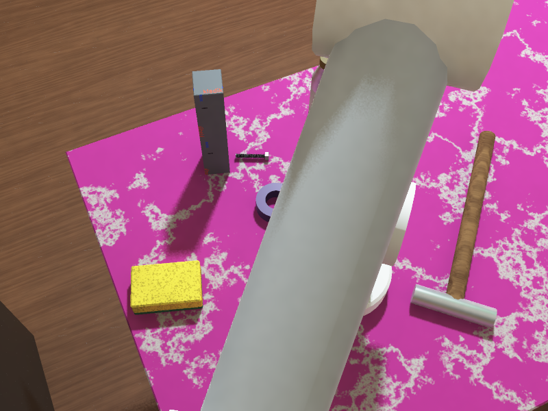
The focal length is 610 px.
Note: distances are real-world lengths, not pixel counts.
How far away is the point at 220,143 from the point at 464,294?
0.403m

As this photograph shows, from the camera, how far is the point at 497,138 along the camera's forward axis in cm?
100.0

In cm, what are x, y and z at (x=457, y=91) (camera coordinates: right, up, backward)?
(31.5, 19.6, -105.1)

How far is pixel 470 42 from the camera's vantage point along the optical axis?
0.353 meters

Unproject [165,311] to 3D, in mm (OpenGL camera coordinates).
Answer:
(-148, -144, -834)

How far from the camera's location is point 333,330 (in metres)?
0.359

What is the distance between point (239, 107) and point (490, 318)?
51.3cm

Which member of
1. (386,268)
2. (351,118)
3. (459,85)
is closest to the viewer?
(351,118)

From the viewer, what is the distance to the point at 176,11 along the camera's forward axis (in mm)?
2015

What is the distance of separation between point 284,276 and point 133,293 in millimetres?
505

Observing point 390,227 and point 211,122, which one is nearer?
point 390,227

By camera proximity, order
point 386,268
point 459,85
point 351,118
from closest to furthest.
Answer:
1. point 351,118
2. point 459,85
3. point 386,268

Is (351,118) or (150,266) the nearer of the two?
(351,118)

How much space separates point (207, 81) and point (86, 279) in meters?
0.872

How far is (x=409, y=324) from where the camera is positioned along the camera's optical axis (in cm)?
83.3

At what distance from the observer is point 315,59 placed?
1.912 m

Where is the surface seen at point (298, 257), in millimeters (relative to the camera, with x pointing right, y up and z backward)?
(14, -31, -357)

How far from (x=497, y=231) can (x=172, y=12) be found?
1.453m

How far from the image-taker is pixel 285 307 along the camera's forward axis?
14.03 inches

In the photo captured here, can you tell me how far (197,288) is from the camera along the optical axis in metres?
0.824

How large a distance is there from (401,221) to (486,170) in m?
0.342

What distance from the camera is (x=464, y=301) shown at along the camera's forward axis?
2.706 ft

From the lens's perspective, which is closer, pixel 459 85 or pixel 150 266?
pixel 459 85
